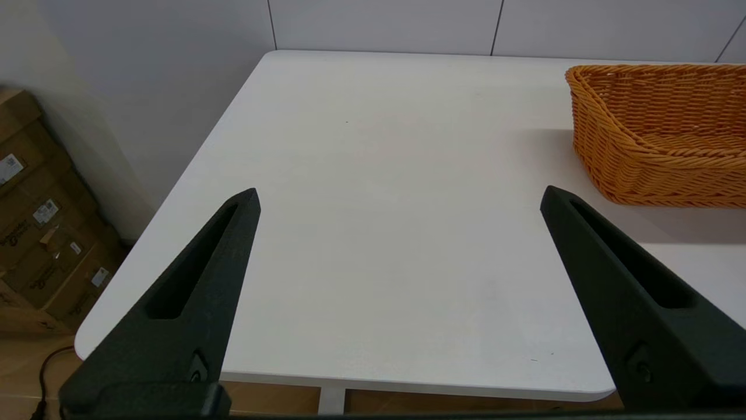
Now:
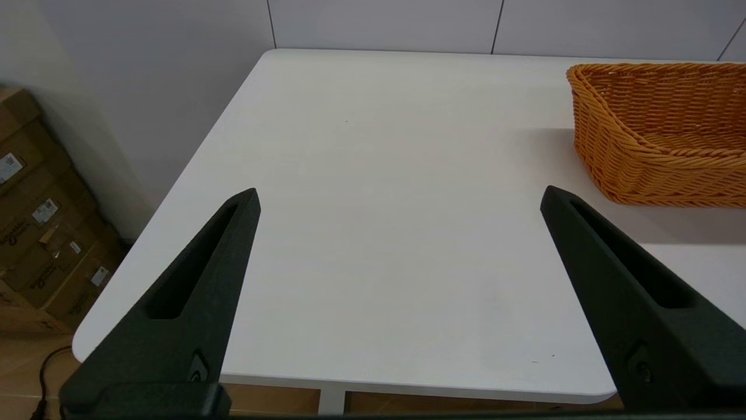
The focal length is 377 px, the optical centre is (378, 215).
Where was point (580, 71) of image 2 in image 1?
[579, 72]
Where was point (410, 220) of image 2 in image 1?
[410, 220]
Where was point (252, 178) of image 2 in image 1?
[252, 178]
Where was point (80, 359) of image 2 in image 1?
[80, 360]
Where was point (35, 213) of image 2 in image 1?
[35, 214]
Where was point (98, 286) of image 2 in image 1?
[98, 286]
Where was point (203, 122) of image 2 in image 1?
[204, 123]
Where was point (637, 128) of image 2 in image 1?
[635, 128]
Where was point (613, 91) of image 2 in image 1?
[612, 92]
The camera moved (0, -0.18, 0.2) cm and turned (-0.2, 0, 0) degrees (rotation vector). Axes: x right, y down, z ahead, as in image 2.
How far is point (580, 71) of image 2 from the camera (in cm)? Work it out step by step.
Same point in image 1: (579, 72)
Lens distortion: small
Corrected for the turn = (579, 72) rotated by (0.2, 0, 0) degrees = (579, 70)
Shift in x = 579 − 580 = -1 px, too small to triangulate
Depth by eye ≈ 44.1 cm
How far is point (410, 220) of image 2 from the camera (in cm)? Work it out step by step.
Same point in image 1: (410, 220)
Lens distortion: small
Corrected for the turn = (410, 220) rotated by (0.2, 0, 0) degrees = (410, 219)
Shift in y = 219 − 220 = -1 px, too small to triangulate
Depth by eye ≈ 38.3 cm
